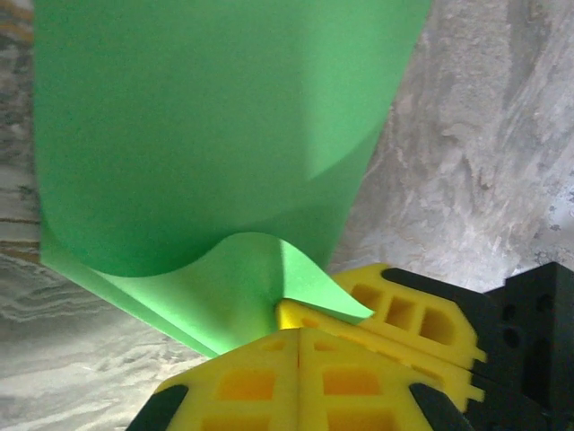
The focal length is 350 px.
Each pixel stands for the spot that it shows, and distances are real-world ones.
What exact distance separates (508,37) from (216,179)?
6.49 inches

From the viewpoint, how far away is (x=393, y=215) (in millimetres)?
167

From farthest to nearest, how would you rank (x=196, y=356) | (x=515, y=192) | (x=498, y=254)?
(x=498, y=254)
(x=515, y=192)
(x=196, y=356)

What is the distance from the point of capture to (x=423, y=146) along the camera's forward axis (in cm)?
15.7

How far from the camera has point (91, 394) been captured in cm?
9.2

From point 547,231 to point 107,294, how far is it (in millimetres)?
685

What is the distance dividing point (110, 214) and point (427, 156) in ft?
0.45

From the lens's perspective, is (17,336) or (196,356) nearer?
(17,336)

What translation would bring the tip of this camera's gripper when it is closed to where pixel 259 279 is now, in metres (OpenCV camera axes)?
(-0.011, -0.015, 0.016)

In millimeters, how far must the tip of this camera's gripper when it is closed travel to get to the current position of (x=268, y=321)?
28

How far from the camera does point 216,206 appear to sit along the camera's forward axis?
92 millimetres

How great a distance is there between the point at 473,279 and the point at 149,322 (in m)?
0.36

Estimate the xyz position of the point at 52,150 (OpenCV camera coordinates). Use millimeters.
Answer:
(-42, -12, 61)

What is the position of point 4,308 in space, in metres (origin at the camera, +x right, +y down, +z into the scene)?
(-0.056, 0.018, 0.068)

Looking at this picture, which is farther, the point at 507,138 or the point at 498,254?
the point at 498,254

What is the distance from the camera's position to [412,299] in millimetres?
116

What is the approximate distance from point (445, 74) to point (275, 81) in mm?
89

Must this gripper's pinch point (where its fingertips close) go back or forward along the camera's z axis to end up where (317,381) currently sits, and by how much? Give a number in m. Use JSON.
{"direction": "back", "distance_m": 0.029}

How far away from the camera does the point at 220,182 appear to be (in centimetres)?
9.0

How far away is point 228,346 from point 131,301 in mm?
36

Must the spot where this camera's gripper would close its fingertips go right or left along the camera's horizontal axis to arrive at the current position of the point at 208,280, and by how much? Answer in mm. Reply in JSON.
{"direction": "left", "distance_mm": 24}

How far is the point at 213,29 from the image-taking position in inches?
2.80

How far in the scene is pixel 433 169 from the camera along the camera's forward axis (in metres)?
0.17

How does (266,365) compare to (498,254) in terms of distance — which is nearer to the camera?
(266,365)

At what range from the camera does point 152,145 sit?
0.07 m

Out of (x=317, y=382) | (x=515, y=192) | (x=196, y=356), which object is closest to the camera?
(x=317, y=382)

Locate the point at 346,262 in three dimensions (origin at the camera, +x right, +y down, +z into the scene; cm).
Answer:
(2.5, 2.1, 15.7)
